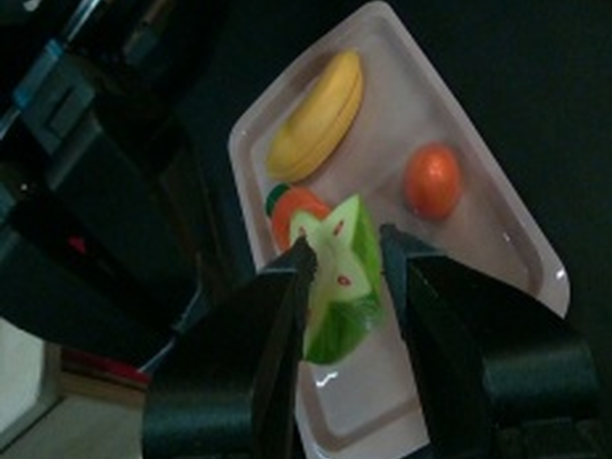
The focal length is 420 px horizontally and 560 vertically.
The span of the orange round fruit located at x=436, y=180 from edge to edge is 3 cm.
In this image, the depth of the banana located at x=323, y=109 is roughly 27 cm.
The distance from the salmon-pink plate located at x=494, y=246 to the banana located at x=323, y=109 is 12 cm.
